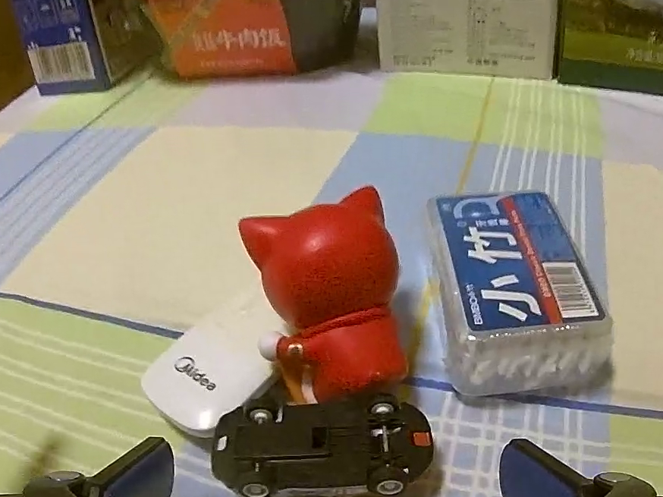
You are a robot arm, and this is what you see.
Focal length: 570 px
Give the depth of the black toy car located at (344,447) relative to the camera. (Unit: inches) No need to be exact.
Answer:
Its depth is about 6 inches.
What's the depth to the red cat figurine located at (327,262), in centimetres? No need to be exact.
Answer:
That's 17 centimetres.
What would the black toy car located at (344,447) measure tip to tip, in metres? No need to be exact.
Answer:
My estimate is 0.06 metres.
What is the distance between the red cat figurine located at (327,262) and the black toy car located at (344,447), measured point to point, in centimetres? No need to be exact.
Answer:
Best guess: 6 centimetres.
